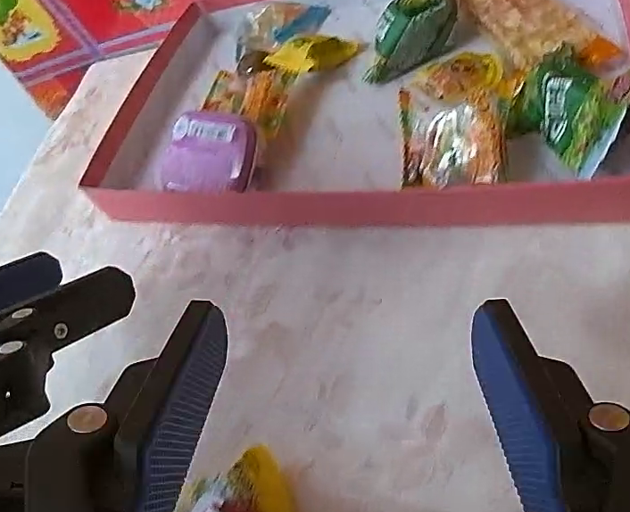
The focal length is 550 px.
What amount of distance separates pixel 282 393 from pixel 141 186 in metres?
0.165

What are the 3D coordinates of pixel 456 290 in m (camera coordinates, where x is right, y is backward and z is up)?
(0.054, -0.206, -0.014)

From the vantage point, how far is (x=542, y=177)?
0.212m

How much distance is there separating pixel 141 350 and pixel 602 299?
202 millimetres

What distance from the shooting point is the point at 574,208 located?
18.6cm

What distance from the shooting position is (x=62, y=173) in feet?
1.187

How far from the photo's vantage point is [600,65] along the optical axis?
0.209 metres

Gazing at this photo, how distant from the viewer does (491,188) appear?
0.609 ft

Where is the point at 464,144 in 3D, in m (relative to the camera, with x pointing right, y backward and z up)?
(0.058, -0.204, 0.042)

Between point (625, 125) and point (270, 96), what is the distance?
17.4 cm

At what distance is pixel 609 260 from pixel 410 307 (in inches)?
3.10

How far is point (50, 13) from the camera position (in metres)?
0.402

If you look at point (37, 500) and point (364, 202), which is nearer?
point (37, 500)

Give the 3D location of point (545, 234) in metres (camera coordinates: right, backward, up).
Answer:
(0.089, -0.200, 0.007)

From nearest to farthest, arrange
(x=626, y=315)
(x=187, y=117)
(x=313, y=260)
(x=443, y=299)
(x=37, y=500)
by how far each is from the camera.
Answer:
(x=37, y=500)
(x=626, y=315)
(x=443, y=299)
(x=313, y=260)
(x=187, y=117)

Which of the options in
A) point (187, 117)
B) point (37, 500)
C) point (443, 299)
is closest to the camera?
point (37, 500)

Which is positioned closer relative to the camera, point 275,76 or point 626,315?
point 626,315

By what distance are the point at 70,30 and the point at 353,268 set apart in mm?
359

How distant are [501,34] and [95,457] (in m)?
0.243

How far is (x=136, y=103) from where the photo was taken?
322mm

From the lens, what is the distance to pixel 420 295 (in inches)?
8.30

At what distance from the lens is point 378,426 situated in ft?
0.627
